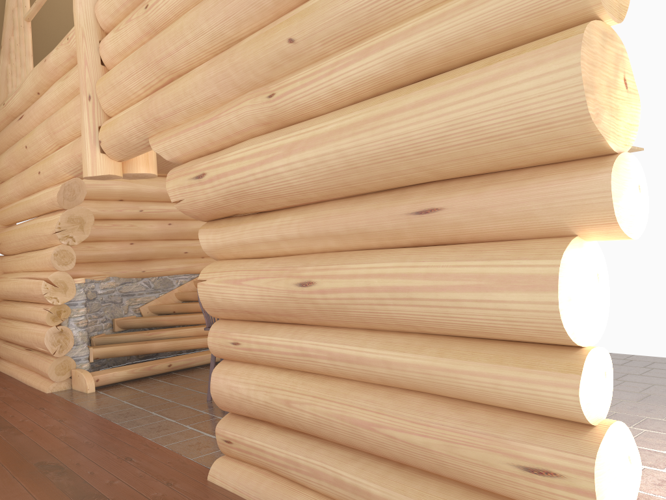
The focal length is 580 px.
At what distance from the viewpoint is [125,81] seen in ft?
17.9

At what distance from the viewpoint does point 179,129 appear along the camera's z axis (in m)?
4.72

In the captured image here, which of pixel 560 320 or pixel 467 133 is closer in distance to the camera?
pixel 560 320

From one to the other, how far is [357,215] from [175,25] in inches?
99.5

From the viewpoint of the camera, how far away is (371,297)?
300 centimetres

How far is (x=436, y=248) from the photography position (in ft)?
9.31

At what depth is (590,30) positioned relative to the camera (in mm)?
2184

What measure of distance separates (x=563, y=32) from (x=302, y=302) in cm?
200

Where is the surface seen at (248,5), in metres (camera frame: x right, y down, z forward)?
(-0.57, -1.64, 3.87)

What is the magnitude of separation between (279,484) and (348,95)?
248cm

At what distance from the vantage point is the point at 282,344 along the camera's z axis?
12.1 ft

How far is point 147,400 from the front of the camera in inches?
274

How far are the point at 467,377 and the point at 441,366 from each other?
0.15m

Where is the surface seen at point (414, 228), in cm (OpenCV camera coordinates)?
(42, -11, 294)

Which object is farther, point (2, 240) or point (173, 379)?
point (2, 240)

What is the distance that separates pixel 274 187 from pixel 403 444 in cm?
173

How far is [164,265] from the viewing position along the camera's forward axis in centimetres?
1016

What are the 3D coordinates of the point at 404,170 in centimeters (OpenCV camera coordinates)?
(36, -40, 289)

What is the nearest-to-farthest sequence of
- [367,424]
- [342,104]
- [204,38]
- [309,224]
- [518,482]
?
[518,482] → [367,424] → [342,104] → [309,224] → [204,38]

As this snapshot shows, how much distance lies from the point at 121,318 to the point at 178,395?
119 inches

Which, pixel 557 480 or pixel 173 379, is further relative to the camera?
pixel 173 379

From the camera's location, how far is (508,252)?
249 centimetres

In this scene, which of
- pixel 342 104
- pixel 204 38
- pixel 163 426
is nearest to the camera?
pixel 342 104
